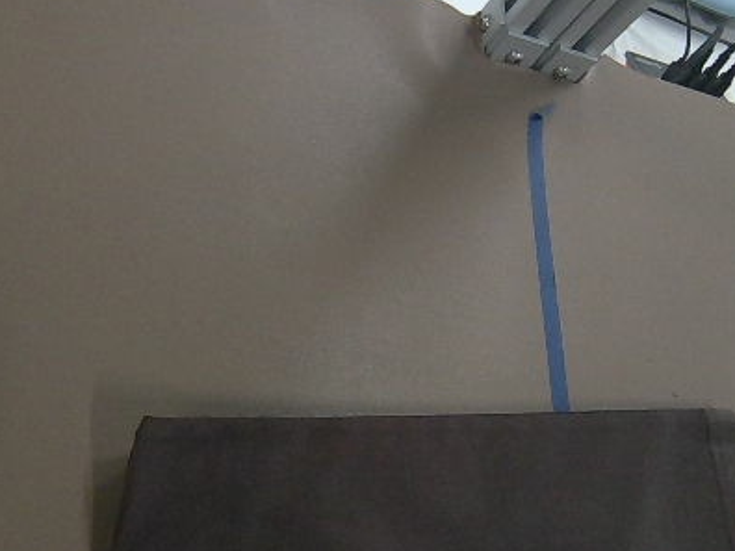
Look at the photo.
The range from the camera to the spot at pixel x=544, y=512 is 0.39 metres.
The range from the camera to the spot at pixel x=700, y=308 is 0.49 metres.
The range from the camera to the spot at pixel x=249, y=17 is 0.44 metres.
The range from the camera to the spot at pixel x=489, y=496 is 0.38 metres.
The range from the camera to the spot at pixel x=342, y=8 is 0.47 metres.
The range from the camera to the spot at pixel x=188, y=303 is 0.36 metres.
